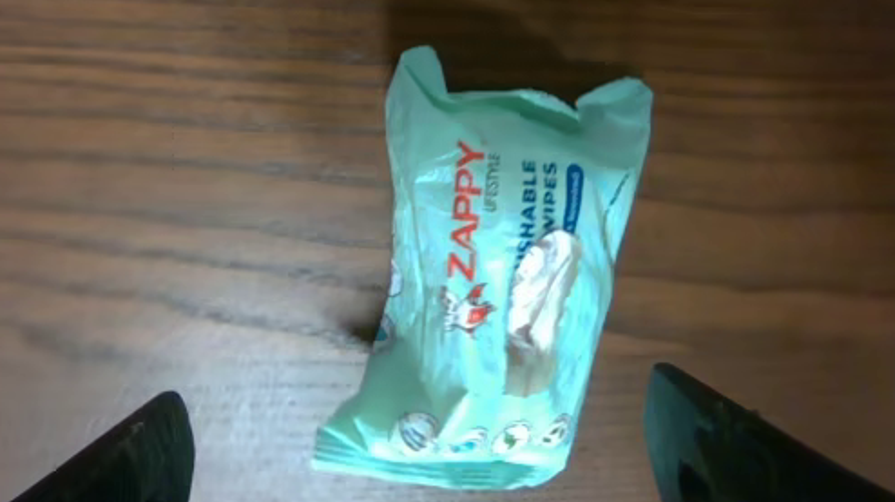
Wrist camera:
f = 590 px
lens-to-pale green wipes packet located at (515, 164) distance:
14 cm
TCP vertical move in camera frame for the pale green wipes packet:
Up
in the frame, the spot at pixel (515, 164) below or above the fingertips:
Above
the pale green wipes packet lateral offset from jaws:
Right by 3 cm
